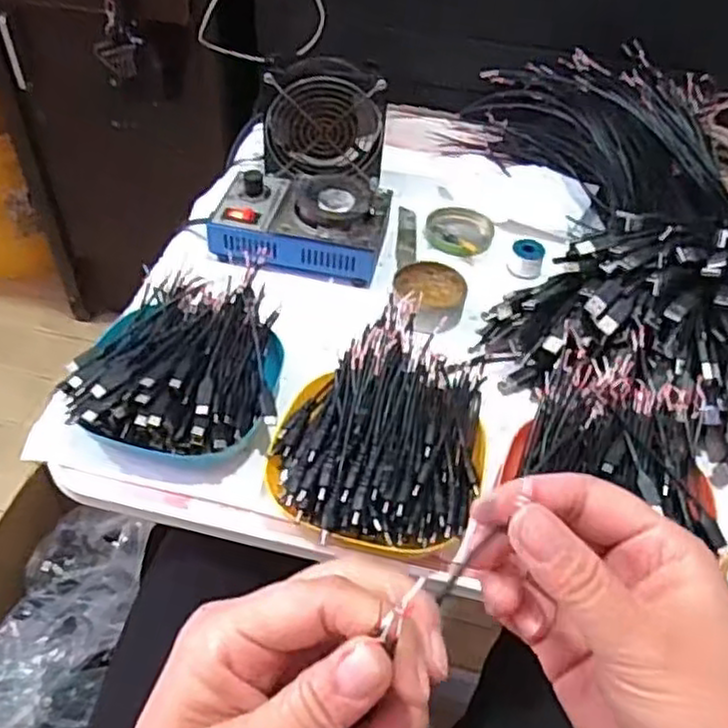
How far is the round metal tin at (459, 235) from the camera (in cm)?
70.8
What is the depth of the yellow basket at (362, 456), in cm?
48.1
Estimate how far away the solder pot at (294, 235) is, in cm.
65.2
